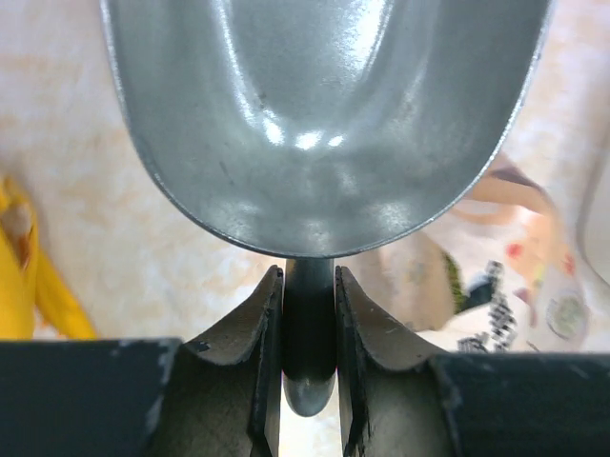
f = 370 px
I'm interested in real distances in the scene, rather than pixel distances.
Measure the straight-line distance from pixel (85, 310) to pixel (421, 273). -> 269 millimeters
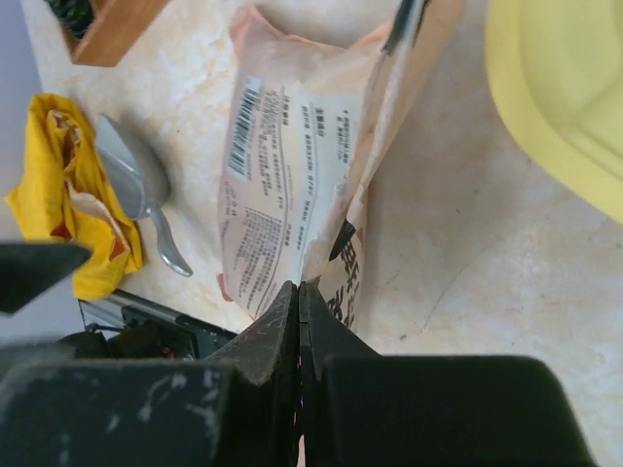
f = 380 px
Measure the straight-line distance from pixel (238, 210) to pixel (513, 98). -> 224 millimeters
